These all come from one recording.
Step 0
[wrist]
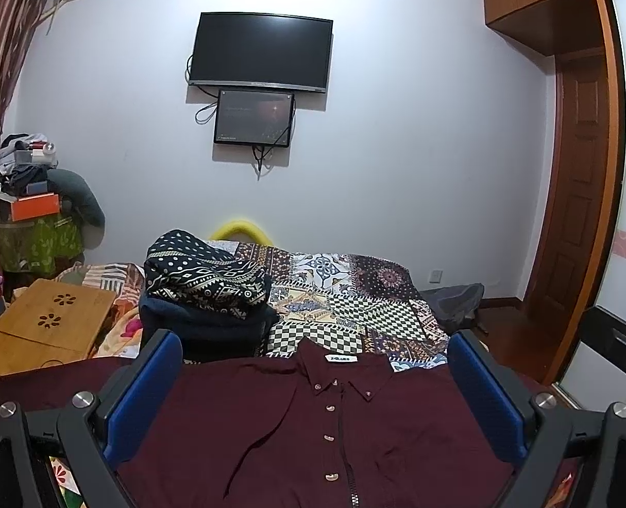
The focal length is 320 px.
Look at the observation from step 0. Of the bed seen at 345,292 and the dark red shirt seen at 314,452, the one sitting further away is the bed.
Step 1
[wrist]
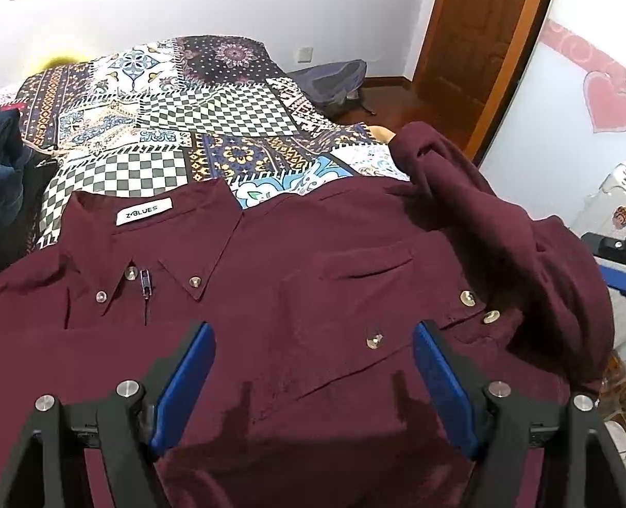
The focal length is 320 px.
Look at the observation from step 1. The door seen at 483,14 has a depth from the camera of 123 cm.
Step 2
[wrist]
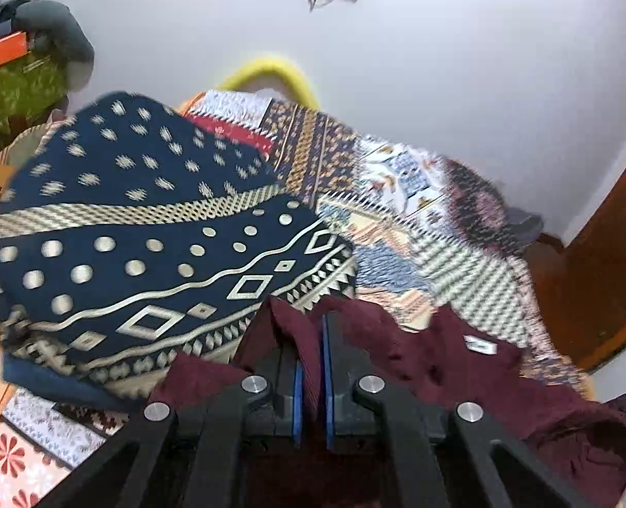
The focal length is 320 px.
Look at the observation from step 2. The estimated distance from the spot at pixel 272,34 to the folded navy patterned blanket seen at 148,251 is 122 cm.
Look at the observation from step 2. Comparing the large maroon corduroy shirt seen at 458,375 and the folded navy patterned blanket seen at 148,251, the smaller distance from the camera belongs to the folded navy patterned blanket.
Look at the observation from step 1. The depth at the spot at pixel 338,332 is 18 cm.
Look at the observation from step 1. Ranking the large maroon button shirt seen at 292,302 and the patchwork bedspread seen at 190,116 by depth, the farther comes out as the patchwork bedspread.
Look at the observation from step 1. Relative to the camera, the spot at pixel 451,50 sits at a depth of 154 cm.
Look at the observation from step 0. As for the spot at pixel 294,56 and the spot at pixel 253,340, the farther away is the spot at pixel 294,56.
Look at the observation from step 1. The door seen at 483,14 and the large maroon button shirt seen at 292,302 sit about 201 cm from each other.
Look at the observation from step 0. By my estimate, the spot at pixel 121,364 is 46 cm from the camera.
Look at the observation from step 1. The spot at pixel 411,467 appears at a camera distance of 13 cm.
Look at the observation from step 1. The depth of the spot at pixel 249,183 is 38 cm.
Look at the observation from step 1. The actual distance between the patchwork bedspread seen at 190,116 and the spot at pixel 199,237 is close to 29 cm.
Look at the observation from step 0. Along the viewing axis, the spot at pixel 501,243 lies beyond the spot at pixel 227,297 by 151 cm.
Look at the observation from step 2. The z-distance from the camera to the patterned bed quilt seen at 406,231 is 51 cm.
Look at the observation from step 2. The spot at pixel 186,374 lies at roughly 11 cm from the camera.
